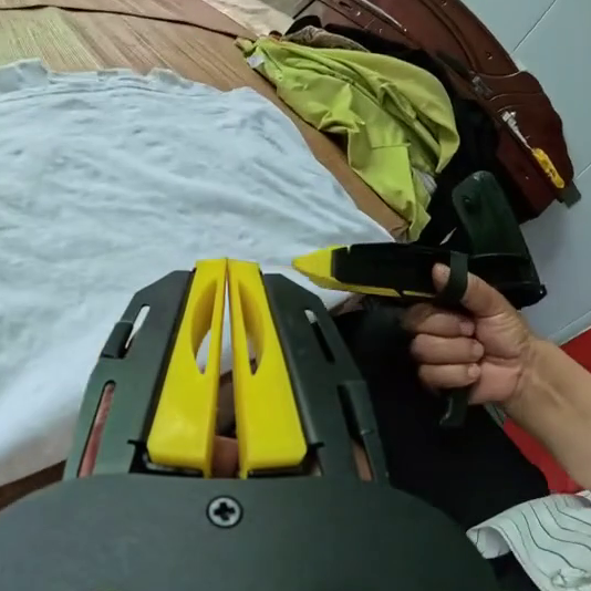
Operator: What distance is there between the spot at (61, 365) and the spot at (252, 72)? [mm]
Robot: 891 mm or so.
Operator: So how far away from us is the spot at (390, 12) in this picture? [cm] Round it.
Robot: Somewhere near 130 cm.
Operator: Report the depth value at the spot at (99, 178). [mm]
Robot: Looks like 266 mm.
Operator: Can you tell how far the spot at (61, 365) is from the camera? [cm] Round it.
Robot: Close to 16 cm.
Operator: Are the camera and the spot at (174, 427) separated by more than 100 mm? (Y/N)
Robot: N.
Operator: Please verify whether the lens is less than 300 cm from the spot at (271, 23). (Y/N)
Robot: Y.
